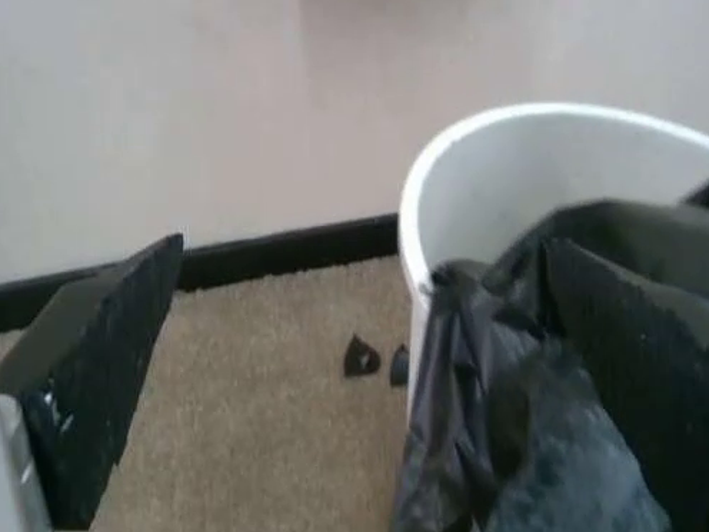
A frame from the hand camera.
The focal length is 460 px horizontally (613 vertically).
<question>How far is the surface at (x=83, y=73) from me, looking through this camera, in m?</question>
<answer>roughly 0.454 m</answer>
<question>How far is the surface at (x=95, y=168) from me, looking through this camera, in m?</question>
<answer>roughly 0.503 m</answer>
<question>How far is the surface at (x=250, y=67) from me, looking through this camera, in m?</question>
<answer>roughly 0.499 m</answer>
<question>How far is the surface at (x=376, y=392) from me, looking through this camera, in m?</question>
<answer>roughly 0.532 m</answer>
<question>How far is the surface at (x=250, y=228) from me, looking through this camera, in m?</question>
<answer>roughly 0.595 m</answer>
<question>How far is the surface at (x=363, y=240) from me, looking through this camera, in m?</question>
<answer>roughly 0.646 m</answer>
